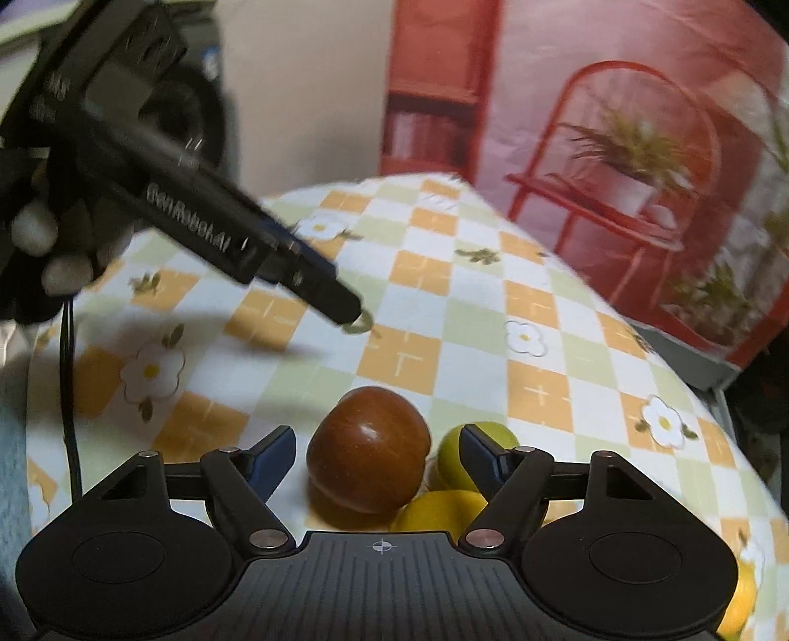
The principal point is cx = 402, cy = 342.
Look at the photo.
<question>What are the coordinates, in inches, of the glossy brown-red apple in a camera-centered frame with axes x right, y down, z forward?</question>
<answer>-0.2, 1.8, 6.2</answer>
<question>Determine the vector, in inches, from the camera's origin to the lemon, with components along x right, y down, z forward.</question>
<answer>1.1, 2.8, 5.8</answer>
